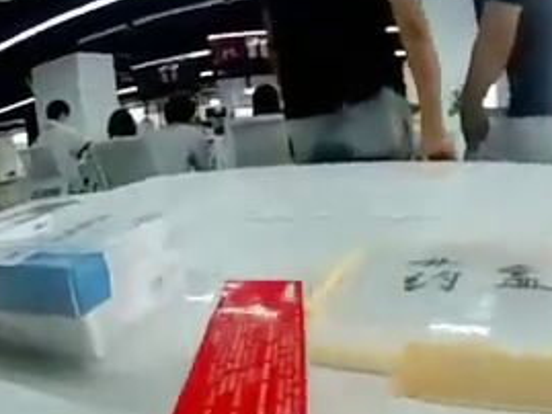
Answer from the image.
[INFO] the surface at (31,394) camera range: 19 cm
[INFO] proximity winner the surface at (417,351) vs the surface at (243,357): the surface at (243,357)
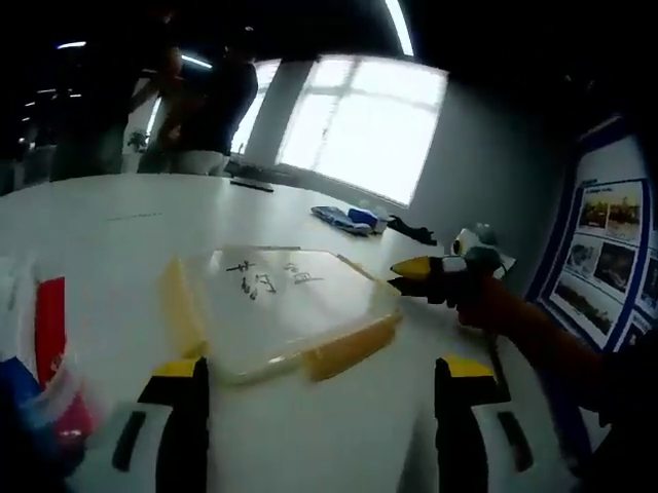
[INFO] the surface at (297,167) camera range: 266 cm
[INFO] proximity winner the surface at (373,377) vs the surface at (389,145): the surface at (373,377)
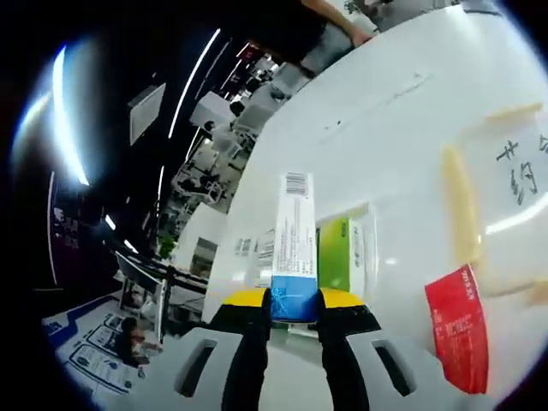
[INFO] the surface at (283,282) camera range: 10 cm
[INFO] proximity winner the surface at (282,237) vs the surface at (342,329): the surface at (342,329)
